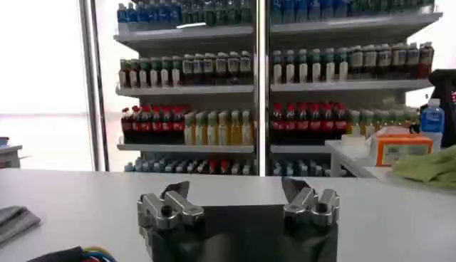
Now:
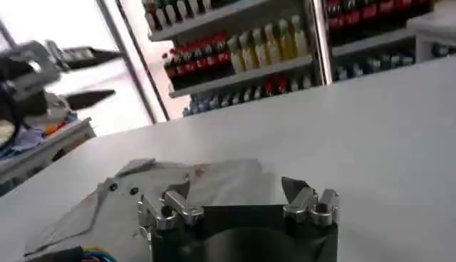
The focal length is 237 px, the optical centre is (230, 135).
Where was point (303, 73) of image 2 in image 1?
[245, 160]
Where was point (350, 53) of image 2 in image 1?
[285, 154]
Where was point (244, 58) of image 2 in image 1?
[196, 132]
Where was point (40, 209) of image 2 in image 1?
out of view
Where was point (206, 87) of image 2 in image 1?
[155, 149]
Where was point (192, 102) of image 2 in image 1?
[139, 159]
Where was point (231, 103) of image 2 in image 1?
[174, 170]
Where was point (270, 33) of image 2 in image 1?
[223, 118]
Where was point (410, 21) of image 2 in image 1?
[326, 141]
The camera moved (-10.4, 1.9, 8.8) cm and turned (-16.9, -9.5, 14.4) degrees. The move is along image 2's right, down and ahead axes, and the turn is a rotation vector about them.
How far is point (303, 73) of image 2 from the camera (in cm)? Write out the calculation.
In image 1: (245, 160)
Lens distortion: small
With the camera's turn undone = (245, 160) rotated by (16.9, 9.5, -14.4) degrees = (283, 80)
Parallax in x = 283 − 303 = -20 px
Pixels from centre = 283 − 230 = 53 px
Depth = (focal length × move right − pixels from centre × move ahead) ÷ parallax = (237 × (-10.4) − 53 × 8.8) ÷ (-20) = (-2464.8 − 466.4) ÷ (-20) = -2931.2 ÷ (-20) = 146.6 cm
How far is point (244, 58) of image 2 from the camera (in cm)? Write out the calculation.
In image 1: (196, 132)
Lens distortion: small
With the camera's turn undone = (196, 132) rotated by (16.9, 9.5, -14.4) degrees = (226, 65)
Parallax in x = 226 − 244 = -18 px
Pixels from centre = 226 − 230 = -4 px
Depth = (focal length × move right − pixels from centre × move ahead) ÷ parallax = (237 × (-10.4) − (-4) × 8.8) ÷ (-18) = (-2464.8 − (-35.2)) ÷ (-18) = -2429.6 ÷ (-18) = 135.0 cm
